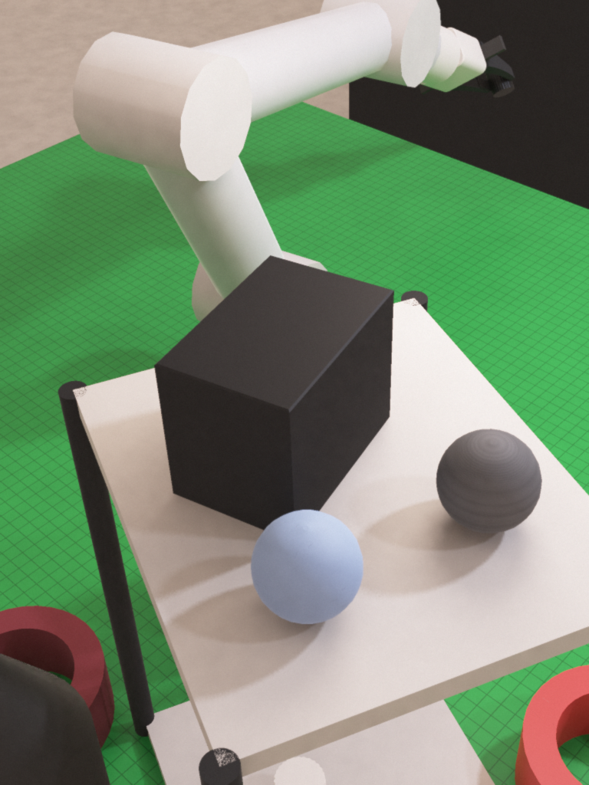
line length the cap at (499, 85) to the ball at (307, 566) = 95.9 cm.
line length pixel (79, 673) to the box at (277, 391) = 36.5 cm.
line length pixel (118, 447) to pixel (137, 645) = 20.7 cm.
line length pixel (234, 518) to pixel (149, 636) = 34.9 cm.
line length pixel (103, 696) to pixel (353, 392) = 34.7 cm.
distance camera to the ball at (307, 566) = 38.4 cm.
